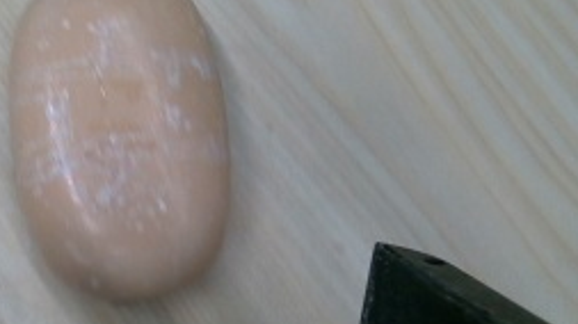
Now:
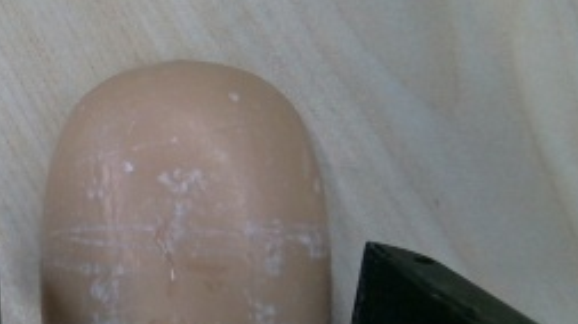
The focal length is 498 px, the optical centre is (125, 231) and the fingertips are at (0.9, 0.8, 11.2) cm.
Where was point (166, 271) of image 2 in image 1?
[98, 90]
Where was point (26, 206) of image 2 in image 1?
out of view
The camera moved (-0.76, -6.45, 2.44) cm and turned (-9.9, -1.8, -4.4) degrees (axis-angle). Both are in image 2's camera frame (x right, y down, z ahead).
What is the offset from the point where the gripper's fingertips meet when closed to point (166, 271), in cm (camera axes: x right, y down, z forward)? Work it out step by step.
In image 1: (98, 90)
Lens distortion: small
Without the rotation = (98, 90) rotated by (9.9, 1.8, 4.4) degrees = (127, -10)
Disparity in y = -10 - 271 = -281 px
Pixels from centre = -10 - 231 = -241 px
Depth = (focal length * move down - pixels from centre * move ahead) / disparity = (498 * (-6.45) - (-241) * 2.44) / (-281) = (-3212.1 - (-588.04)) / (-281) = -2624.06 / (-281) = 9.3 cm
Right of the camera = (x - centre x) * depth / focal length = (166 - 125) * 9.3 / 498 = 0.8 cm
Down from the camera = (y - centre y) * depth / focal length = (271 - 231) * 9.3 / 498 = 0.7 cm
From the fingertips = (right, down, depth) - fingertips = (0.8, 0.7, 9.3) - (0.9, 0.8, 11.2) = (-0.1, -0.1, -1.9) cm
Between the fingers? yes
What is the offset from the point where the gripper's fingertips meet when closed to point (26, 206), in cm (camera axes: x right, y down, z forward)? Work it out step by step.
In image 1: out of view, so can't triangulate
Depth by eye ≈ 11.8 cm
Right of the camera = (x - centre x) * depth / focal length = (26 - 125) * 11.8 / 498 = -2.3 cm
Down from the camera = (y - centre y) * depth / focal length = (206 - 231) * 11.8 / 498 = -0.6 cm
From the fingertips = (right, down, depth) - fingertips = (-2.3, -0.6, 11.8) - (0.9, 0.8, 11.2) = (-3.2, -1.4, 0.6) cm
Between the fingers? maybe
